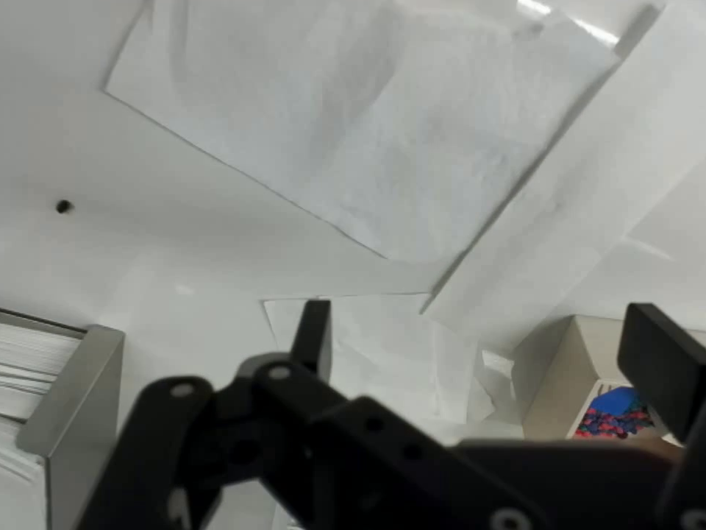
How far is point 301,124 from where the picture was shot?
316 mm

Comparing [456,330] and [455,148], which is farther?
[456,330]

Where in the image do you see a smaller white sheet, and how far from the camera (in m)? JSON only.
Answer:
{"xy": [384, 346], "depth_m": 0.415}

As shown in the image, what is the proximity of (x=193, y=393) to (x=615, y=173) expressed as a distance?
295mm

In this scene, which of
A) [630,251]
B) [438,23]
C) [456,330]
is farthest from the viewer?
[456,330]

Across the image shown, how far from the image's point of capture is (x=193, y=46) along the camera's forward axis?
0.963 feet

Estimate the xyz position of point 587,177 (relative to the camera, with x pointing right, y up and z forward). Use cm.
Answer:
(14.2, 5.3, 32.1)

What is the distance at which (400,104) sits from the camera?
0.996 ft

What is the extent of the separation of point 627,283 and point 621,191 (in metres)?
0.08

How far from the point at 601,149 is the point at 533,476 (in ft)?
0.89

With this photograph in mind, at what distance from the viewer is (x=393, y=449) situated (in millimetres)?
85

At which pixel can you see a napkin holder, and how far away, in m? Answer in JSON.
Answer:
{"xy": [85, 397], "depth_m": 0.379}

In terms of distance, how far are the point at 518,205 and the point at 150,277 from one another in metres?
0.26

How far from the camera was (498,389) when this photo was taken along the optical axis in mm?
437

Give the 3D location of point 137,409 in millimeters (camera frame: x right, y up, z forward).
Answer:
(-40, -27, 103)

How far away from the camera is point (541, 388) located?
428mm

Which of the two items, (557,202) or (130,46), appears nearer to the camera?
(130,46)

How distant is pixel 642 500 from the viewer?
0.265 ft

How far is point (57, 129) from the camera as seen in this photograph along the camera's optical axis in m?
0.33
